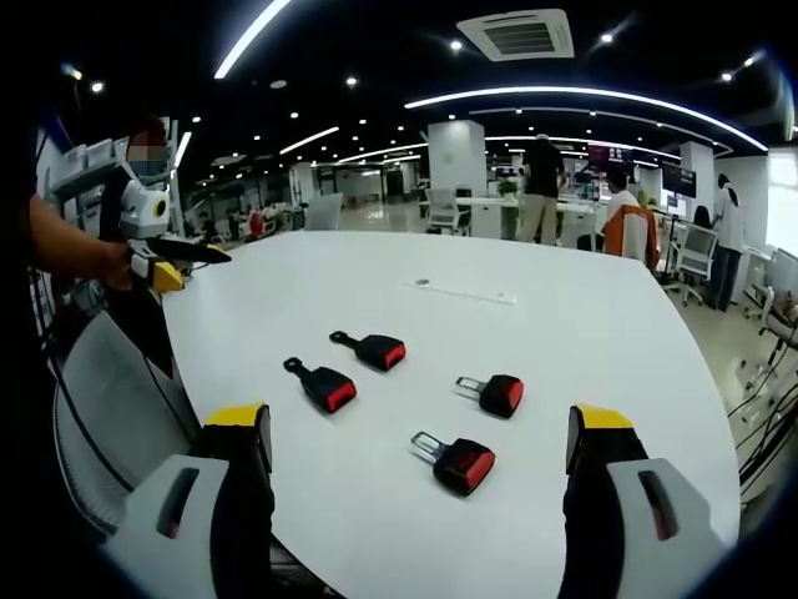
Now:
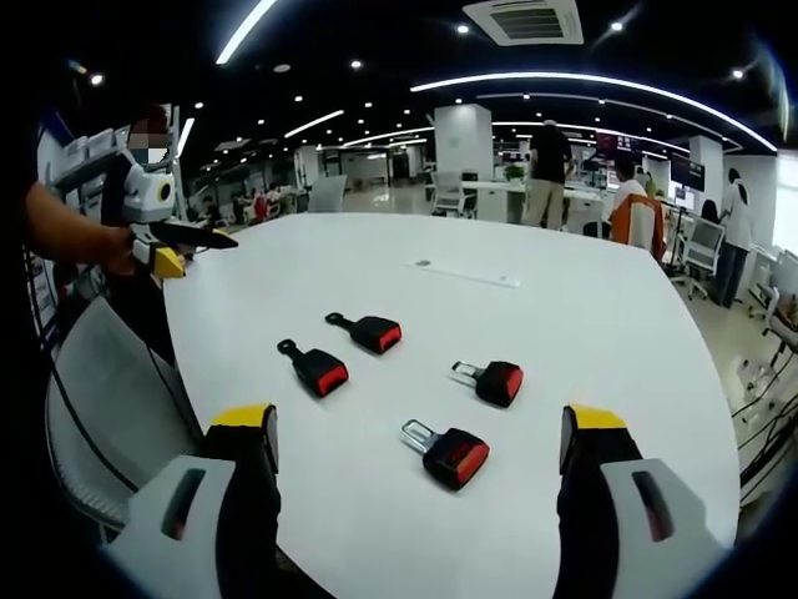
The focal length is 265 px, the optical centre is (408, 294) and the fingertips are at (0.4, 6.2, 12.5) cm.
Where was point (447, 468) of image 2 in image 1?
[456, 475]
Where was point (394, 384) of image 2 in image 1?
[400, 400]
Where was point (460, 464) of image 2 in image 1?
[469, 471]
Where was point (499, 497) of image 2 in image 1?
[506, 502]
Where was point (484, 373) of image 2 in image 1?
[486, 387]
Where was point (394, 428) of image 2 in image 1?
[404, 440]
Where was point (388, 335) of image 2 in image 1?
[393, 352]
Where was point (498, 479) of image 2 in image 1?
[503, 486]
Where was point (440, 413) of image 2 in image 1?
[446, 425]
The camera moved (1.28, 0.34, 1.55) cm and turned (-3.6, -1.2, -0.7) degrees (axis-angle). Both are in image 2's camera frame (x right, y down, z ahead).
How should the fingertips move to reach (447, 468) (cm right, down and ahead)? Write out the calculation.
Match in image 1: (456, 475)
Lens distortion: too large to triangulate
Depth ≈ 19.3 cm
Right of the camera ≈ 3.4 cm
Down from the camera ≈ 15.2 cm
Offset = (right, down, depth) − fingertips = (3.4, 15.2, 19.3) − (0.4, 6.2, 12.5) = (3.0, 9.0, 6.8) cm
Between the fingers? no
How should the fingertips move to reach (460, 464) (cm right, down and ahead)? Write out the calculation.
Match in image 1: (469, 471)
Lens distortion: too large to triangulate
Depth ≈ 19.3 cm
Right of the camera ≈ 4.6 cm
Down from the camera ≈ 14.9 cm
Offset = (right, down, depth) − fingertips = (4.6, 14.9, 19.3) − (0.4, 6.2, 12.5) = (4.2, 8.7, 6.8) cm
Between the fingers? no
